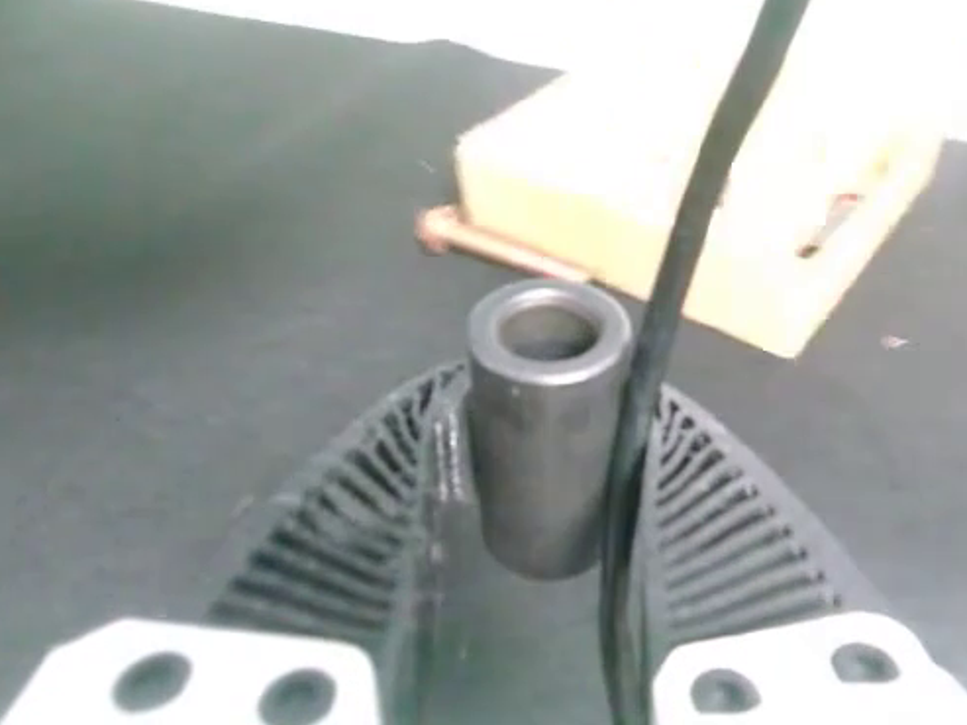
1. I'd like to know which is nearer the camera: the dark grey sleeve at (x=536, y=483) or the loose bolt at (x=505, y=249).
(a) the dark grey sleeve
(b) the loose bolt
(a)
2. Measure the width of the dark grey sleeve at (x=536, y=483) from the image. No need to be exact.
19 millimetres
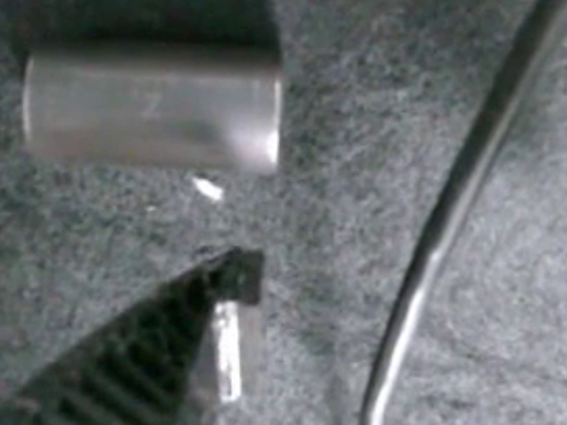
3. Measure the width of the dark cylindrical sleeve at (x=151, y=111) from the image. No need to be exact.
20 millimetres
